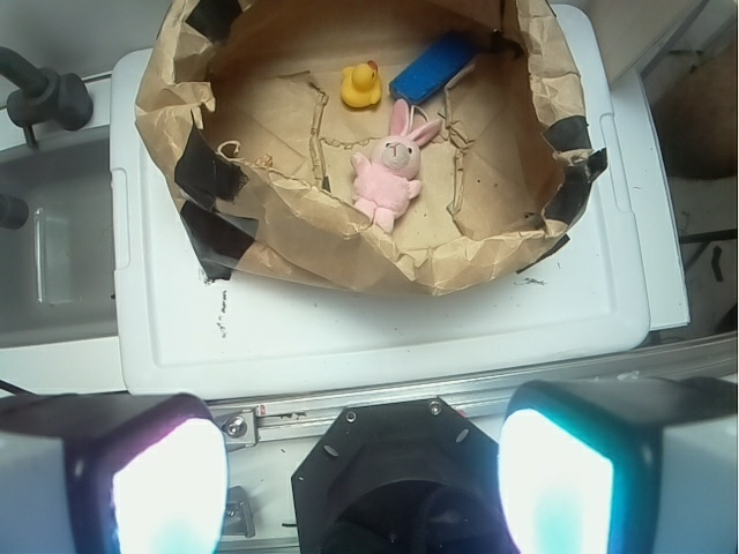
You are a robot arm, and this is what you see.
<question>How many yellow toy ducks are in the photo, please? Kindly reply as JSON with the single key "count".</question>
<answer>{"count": 1}</answer>
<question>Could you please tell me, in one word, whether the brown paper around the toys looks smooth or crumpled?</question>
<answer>Crumpled</answer>
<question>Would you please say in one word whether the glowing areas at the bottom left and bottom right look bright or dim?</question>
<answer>Bright</answer>
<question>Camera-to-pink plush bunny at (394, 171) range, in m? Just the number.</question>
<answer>0.276</answer>
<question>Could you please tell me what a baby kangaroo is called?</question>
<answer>A joey</answer>
